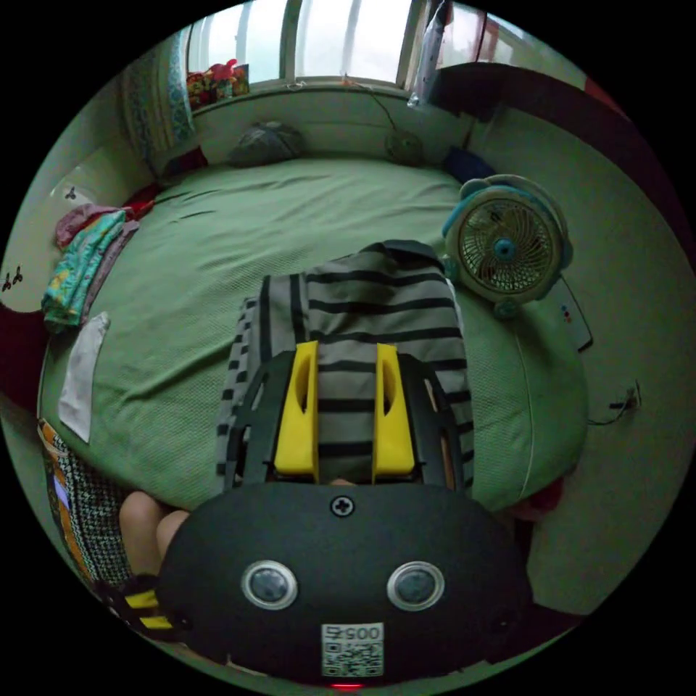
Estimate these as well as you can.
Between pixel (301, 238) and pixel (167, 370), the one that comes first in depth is pixel (167, 370).
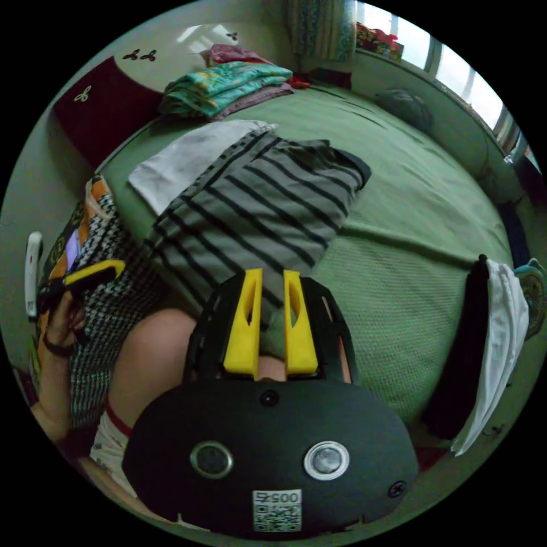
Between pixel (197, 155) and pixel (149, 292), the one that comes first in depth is pixel (197, 155).
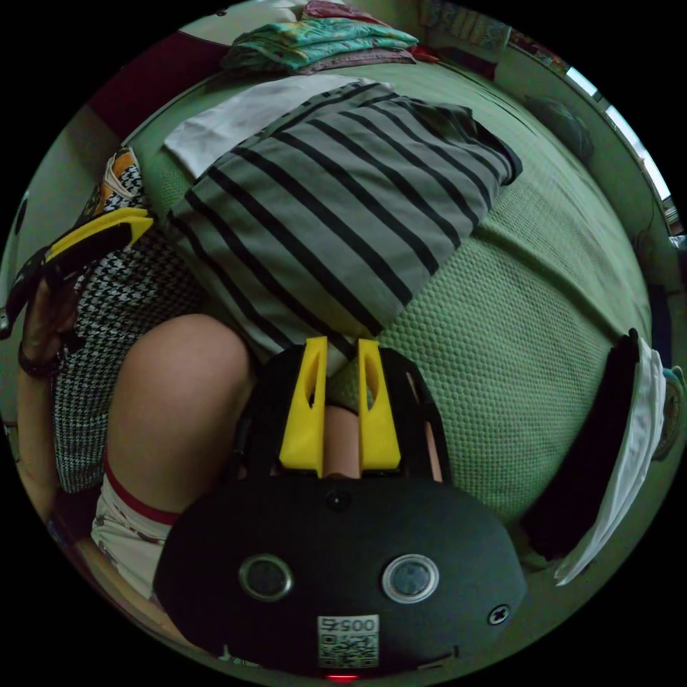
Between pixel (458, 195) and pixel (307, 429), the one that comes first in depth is pixel (307, 429).
